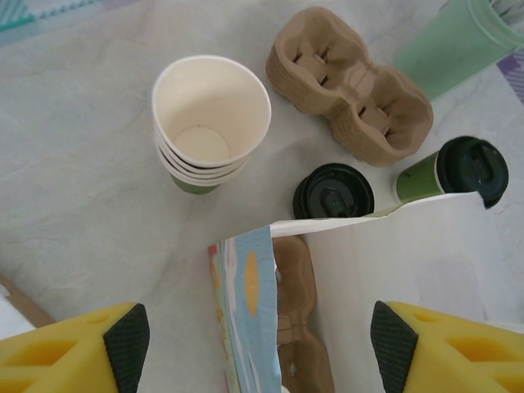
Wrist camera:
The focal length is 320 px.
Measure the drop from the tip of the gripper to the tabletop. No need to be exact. ~297 mm
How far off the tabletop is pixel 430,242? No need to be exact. ~233 mm
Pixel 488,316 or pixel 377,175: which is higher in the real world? pixel 488,316
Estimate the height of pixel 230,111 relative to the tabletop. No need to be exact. ~147 mm
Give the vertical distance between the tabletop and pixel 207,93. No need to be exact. ~153 mm
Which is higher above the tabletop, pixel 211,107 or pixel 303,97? pixel 211,107
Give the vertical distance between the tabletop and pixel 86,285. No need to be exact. ~0 mm
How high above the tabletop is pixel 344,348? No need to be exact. ~88 mm
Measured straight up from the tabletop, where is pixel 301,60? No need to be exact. ~51 mm
